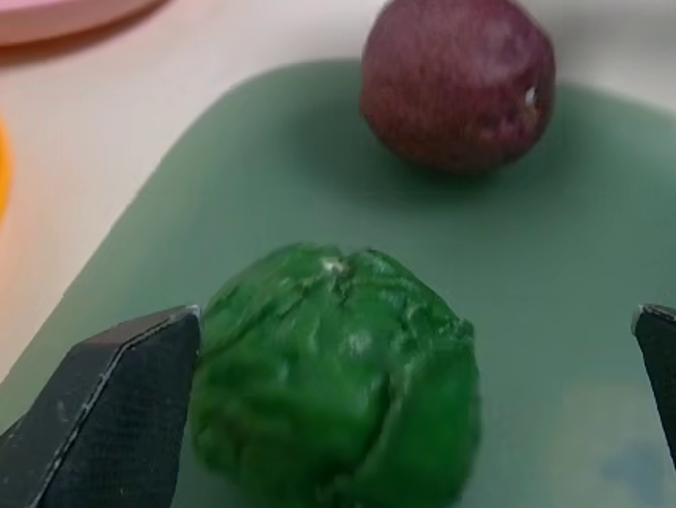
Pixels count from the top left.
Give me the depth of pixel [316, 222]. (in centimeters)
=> about 19.1 centimeters
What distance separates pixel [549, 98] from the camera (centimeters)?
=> about 18.5 centimeters
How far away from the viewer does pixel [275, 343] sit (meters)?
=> about 0.104 meters
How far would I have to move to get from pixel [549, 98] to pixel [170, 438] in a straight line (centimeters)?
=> about 14.9 centimeters
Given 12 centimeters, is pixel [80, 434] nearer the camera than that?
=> yes
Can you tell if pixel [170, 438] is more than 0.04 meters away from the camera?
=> yes
